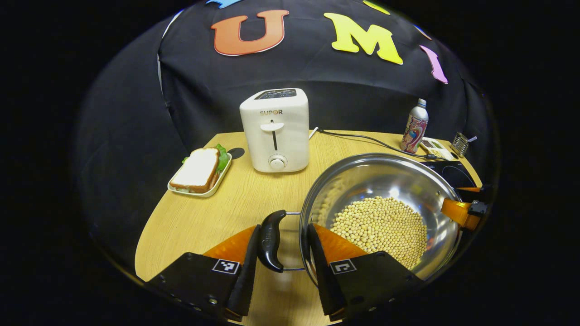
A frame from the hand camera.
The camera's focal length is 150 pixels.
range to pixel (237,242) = 4.1 inches
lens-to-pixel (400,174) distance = 7.7 inches
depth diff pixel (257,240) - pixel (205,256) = 1.8 inches
